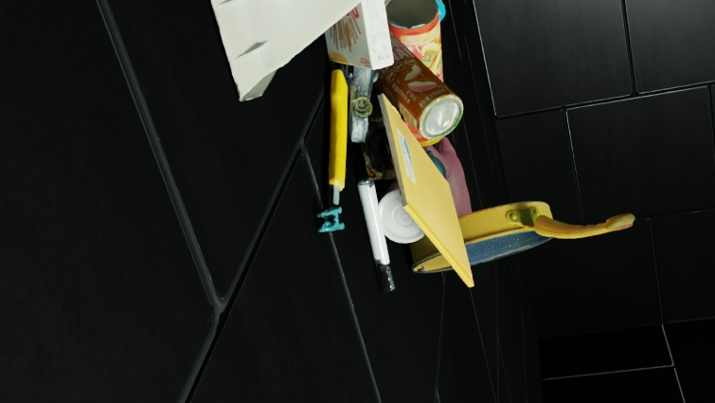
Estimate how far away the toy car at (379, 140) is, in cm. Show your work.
Edges: (374, 99), (388, 180)
Actual span across the line of sight ≈ 9.4 cm
Span in the image = √((388 − 374)² + (180 − 99)²) = 82 px
Focal length ≈ 870 px
Distance = focal length × actual span / span in the image = 870 × 9.4 / 82 = 99.7 cm
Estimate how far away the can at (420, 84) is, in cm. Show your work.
Edges: (391, 40), (463, 114)
Actual span across the line of sight ≈ 11.5 cm
Span in the image = √((463 − 391)² + (114 − 40)²) = 103 px
Distance = focal length × actual span / span in the image = 870 × 11.5 / 103 = 97.1 cm
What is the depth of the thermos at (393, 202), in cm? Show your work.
Edges: (430, 150), (400, 243)
Actual span across the line of sight ≈ 12.1 cm
Span in the image = √((430 − 400)² + (243 − 150)²) = 98 px
Distance = focal length × actual span / span in the image = 870 × 12.1 / 98 = 107.4 cm
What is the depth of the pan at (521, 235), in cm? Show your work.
Edges: (412, 269), (634, 215)
Actual span across the line of sight ≈ 27.9 cm
Span in the image = √((634 − 412)² + (269 − 215)²) = 228 px
Distance = focal length × actual span / span in the image = 870 × 27.9 / 228 = 106.5 cm
